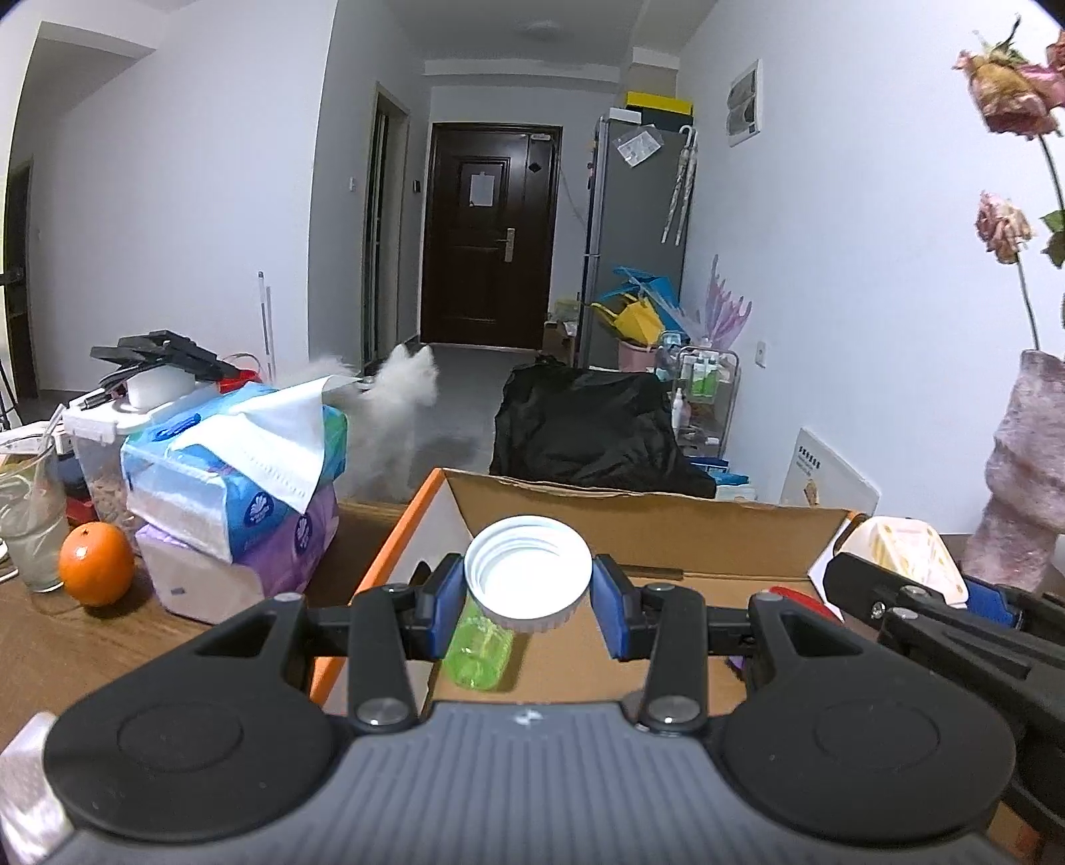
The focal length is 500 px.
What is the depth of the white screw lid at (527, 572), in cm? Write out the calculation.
Actual size ≈ 3.7 cm
Edge pixels: (469, 543), (581, 599)
Size in pixels = √((581 - 469)² + (599 - 543)²) = 125 px
Depth = focal length · actual size / size in pixels = 500 · 3.7 / 125 = 14.8 cm
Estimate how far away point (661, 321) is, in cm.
232.6
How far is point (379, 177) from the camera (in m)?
3.159
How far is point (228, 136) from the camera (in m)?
1.928
